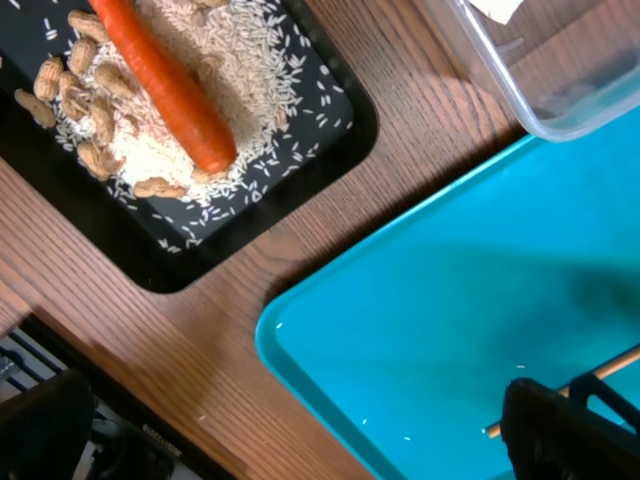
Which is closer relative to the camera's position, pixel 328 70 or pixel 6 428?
pixel 6 428

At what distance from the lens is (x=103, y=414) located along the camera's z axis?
346 millimetres

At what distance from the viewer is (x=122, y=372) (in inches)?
14.23

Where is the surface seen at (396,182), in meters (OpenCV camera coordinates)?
(0.051, -0.039, 0.294)

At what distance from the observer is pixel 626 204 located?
30.1cm

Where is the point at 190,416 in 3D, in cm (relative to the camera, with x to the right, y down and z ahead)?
(-11.8, 16.0, 38.4)

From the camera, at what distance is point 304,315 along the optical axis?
33.5 centimetres

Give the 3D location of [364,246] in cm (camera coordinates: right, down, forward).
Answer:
(3.1, 0.4, 30.8)

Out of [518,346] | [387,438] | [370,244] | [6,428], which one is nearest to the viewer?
[6,428]

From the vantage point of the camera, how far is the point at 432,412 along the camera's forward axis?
38.1 cm

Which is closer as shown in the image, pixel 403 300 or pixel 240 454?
pixel 403 300

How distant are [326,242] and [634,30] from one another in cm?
22.3

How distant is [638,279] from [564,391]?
0.356 feet

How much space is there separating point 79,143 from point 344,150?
6.67 inches

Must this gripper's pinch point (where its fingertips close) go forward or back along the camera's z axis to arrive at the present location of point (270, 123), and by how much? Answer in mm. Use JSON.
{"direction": "forward", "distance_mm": 176}

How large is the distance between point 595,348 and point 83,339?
414 millimetres

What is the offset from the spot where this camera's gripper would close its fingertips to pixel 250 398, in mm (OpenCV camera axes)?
(-56, 104, 281)

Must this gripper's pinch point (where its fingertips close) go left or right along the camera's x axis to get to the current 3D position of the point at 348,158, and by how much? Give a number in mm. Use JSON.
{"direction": "right", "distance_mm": 23}

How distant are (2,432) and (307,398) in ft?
1.02

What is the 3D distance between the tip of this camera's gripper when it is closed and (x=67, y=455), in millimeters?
47

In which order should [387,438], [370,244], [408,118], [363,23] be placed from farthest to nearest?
1. [387,438]
2. [370,244]
3. [408,118]
4. [363,23]

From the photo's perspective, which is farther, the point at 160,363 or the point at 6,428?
the point at 160,363

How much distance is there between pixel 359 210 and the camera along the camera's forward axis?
0.30m

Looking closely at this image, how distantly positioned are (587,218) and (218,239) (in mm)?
256

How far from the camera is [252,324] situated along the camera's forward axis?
34.3cm

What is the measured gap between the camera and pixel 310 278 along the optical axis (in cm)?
30.8

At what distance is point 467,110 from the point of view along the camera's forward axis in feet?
0.90
